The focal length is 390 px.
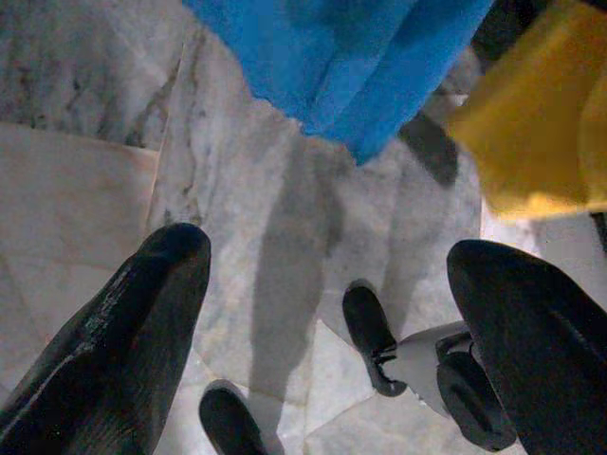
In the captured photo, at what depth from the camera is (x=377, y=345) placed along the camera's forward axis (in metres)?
0.624

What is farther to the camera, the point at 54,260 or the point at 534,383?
the point at 54,260

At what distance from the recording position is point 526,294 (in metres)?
0.071

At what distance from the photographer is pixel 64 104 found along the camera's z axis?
629mm

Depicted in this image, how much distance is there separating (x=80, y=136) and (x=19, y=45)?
0.181 m

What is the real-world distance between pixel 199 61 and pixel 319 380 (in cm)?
58.9

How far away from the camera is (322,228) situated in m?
0.670

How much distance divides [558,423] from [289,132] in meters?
0.654

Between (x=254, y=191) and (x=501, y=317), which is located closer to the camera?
(x=501, y=317)

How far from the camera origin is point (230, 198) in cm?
65.2

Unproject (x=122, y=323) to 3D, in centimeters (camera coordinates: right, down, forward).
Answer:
(-2.9, 1.6, 6.1)

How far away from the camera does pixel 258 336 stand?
24.78 inches

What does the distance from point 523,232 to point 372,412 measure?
1.473 feet

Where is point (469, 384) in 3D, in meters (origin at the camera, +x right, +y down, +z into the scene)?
(0.137, 0.132, 0.320)

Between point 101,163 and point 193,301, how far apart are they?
2.069 feet

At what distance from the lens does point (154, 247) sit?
0.264 feet

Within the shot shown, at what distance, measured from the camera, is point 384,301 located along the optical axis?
673 millimetres

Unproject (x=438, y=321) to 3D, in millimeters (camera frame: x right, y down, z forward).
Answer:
(239, 171, 687)

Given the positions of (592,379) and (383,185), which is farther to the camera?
(383,185)

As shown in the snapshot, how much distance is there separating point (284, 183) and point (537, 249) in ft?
1.693

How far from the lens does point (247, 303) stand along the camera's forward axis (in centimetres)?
63.4

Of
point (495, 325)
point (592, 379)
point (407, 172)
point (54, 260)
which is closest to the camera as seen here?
point (592, 379)

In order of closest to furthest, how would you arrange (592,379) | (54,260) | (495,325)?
(592,379)
(495,325)
(54,260)
